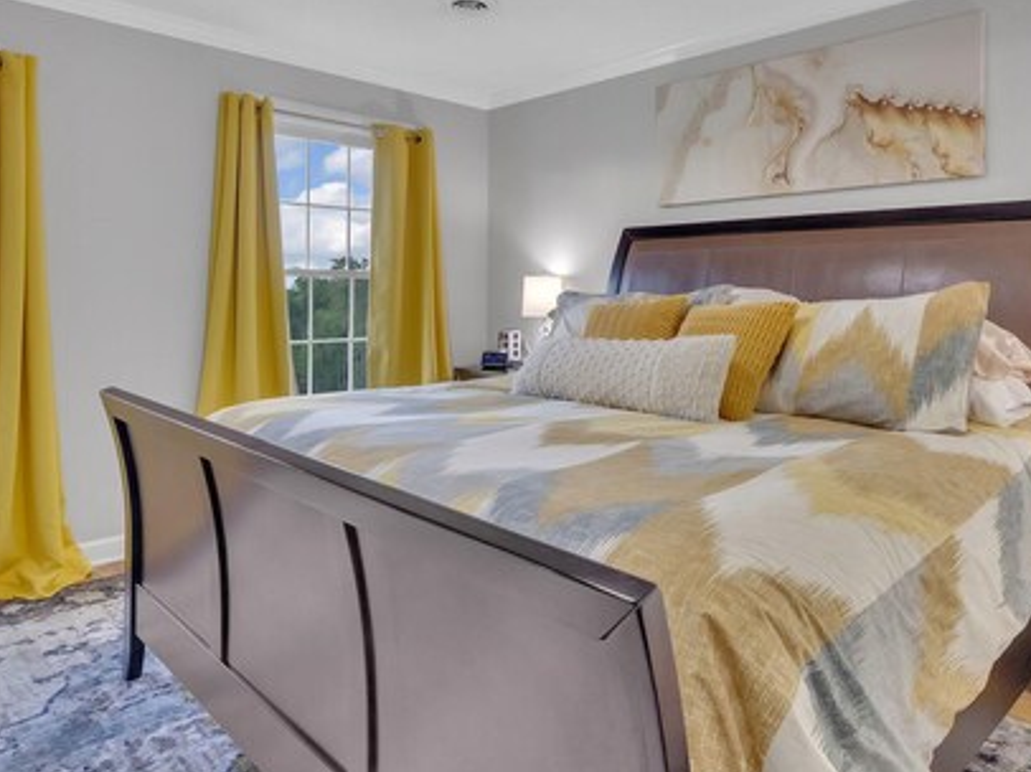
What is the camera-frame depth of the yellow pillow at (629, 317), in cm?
261.0
